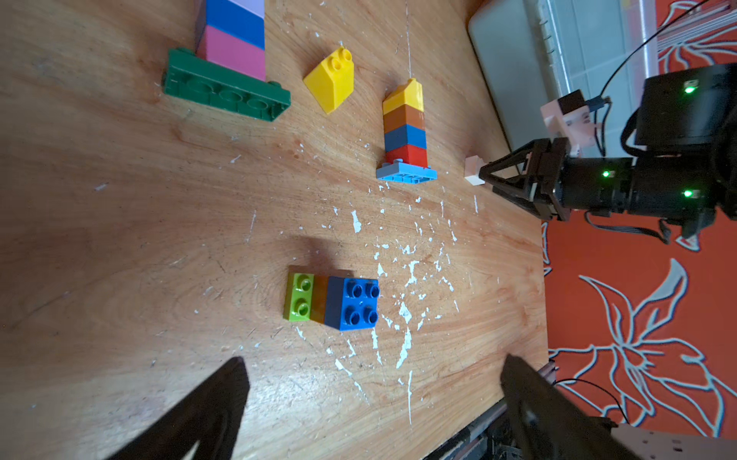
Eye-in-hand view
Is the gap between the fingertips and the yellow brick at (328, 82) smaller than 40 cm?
yes
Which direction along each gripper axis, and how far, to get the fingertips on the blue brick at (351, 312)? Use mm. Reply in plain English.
Using the gripper's own axes, the move from the fingertips to the blue brick at (351, 312) is 13 mm to the left, 35 mm down and 62 mm forward.
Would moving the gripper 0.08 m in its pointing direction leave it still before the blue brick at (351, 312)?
no
